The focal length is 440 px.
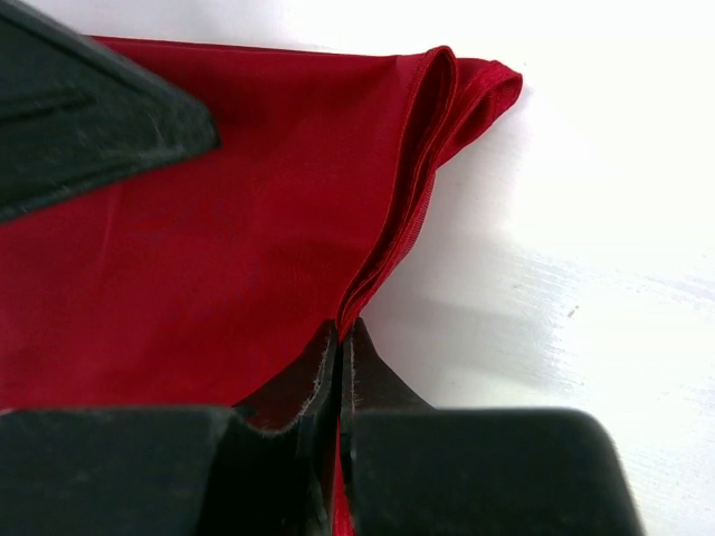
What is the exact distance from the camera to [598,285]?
0.149 metres

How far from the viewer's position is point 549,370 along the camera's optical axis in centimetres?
16.2

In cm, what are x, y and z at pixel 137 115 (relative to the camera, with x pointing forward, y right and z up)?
(12.7, -6.4, 4.5)

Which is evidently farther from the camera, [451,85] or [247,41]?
[247,41]

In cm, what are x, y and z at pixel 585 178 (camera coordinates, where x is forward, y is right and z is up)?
(14.2, 7.3, 3.0)

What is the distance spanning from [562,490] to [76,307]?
0.225 meters

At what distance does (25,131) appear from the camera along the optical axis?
0.114m

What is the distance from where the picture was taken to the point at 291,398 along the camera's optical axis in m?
0.082

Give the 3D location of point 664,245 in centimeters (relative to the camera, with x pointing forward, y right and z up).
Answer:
(14.0, 9.8, 0.8)

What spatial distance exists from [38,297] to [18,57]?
0.133 m

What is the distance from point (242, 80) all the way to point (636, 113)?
0.131 meters

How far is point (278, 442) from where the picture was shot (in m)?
0.043

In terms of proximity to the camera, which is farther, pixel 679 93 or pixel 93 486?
pixel 679 93

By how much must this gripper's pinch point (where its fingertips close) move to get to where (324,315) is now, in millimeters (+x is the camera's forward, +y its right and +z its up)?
(22, -8, 2)

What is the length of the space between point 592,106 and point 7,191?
0.551ft

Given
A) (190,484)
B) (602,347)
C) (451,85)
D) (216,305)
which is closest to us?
(190,484)

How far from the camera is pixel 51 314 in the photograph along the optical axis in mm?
205

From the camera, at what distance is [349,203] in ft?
0.523

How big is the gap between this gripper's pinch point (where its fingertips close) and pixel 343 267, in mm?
25

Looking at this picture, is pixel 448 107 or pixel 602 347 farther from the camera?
pixel 602 347

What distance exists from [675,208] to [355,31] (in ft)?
0.389

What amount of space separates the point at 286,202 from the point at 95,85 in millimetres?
70

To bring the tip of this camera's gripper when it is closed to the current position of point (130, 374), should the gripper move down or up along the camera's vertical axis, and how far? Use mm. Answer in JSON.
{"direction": "down", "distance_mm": 29}

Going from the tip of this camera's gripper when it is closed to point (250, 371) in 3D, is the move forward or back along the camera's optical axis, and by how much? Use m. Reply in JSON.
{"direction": "forward", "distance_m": 0.039}

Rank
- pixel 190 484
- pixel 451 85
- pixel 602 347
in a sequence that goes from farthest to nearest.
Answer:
pixel 602 347, pixel 451 85, pixel 190 484

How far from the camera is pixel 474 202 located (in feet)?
0.504

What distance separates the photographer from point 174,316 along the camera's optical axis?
19.0cm
